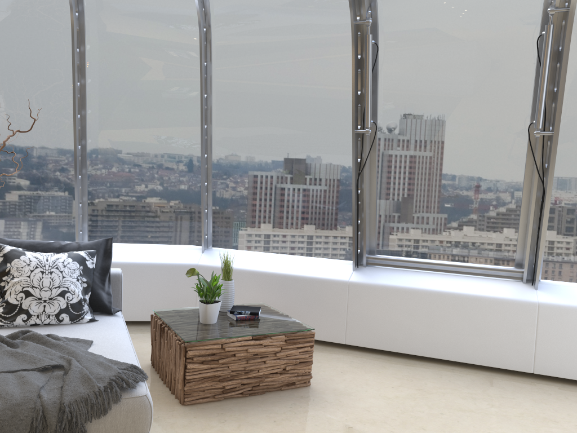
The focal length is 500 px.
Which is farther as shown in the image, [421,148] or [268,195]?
[268,195]

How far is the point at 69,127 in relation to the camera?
4838 millimetres

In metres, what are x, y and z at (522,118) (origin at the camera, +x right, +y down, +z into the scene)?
(1.91, -0.80, 4.09)

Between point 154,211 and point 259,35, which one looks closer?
point 259,35

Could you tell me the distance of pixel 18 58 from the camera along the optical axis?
455 centimetres

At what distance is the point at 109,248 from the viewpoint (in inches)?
152

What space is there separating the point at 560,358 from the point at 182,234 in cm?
374

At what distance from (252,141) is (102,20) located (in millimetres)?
1741

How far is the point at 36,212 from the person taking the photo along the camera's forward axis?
506 centimetres

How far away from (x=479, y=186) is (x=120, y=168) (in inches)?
136

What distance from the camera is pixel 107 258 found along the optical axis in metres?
3.81

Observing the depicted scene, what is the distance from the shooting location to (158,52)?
15.6 feet

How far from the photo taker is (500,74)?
13.3 feet

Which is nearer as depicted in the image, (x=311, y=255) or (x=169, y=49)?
(x=169, y=49)

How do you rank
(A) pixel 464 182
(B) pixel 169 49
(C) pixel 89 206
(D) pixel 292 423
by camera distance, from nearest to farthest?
(D) pixel 292 423
(A) pixel 464 182
(B) pixel 169 49
(C) pixel 89 206

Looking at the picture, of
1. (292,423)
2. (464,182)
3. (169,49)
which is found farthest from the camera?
(169,49)

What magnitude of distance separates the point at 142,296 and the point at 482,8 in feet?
12.9

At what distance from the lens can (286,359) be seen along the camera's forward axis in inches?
137

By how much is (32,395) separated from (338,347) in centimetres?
293

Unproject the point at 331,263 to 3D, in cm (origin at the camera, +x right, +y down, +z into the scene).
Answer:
(42, 46, 484)

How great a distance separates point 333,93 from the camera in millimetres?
4546

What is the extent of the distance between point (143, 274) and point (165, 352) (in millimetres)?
1562

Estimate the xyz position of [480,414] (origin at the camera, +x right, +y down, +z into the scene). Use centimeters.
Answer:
(127, 130, 330)
